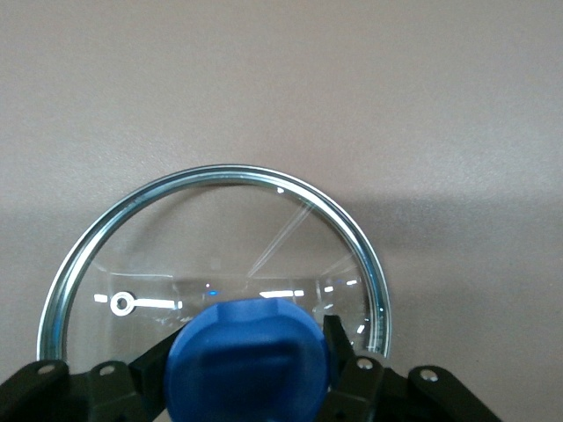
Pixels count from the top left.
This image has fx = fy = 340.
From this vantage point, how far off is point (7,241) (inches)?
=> About 7.5 in.
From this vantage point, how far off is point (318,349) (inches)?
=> About 4.8 in.
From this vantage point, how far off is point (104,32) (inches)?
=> About 7.4 in.
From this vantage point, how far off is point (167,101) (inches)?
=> About 7.5 in.
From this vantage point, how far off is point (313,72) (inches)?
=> About 7.6 in.
